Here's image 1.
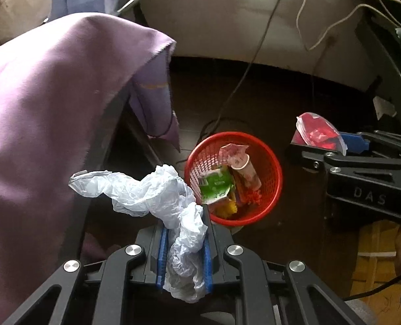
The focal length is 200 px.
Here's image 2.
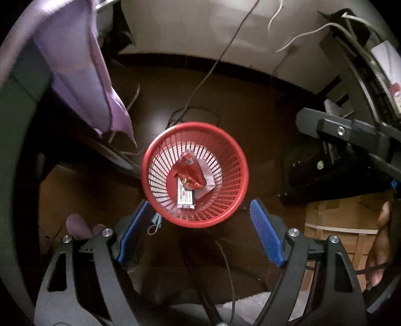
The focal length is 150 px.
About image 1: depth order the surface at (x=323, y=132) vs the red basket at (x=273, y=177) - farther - the red basket at (x=273, y=177)
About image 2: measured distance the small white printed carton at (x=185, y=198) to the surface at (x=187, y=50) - 81.4cm
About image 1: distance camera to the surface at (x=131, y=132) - 31.2cm
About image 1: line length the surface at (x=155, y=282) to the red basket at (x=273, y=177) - 41.2cm
